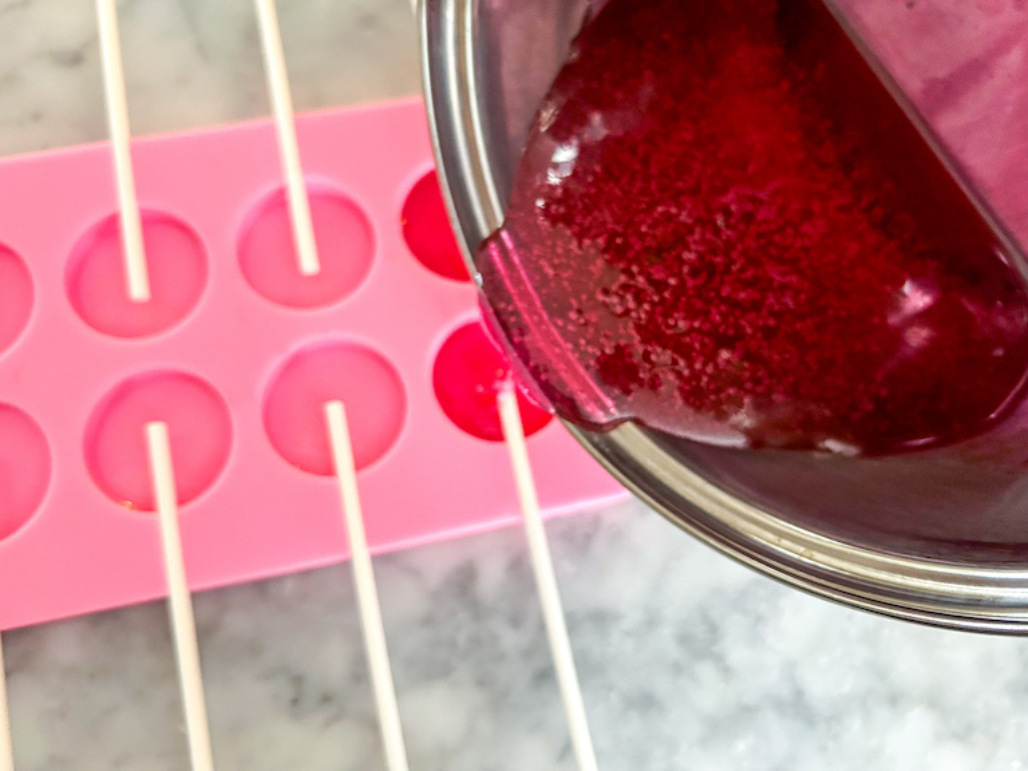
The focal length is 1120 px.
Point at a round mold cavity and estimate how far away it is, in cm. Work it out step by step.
Pixel: (184, 430)
Opposite edges: (87, 465), (228, 408)
Size in the image = sqrt((228 - 87)^2 + (465 - 408)^2) = 152 px
True size ≈ 3.2 cm
Distance from the camera = focal length * true size / size in the image = 1120 * 3.2 / 152 = 23.6 cm
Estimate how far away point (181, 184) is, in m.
0.238
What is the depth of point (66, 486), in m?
0.227
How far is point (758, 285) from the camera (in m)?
0.203
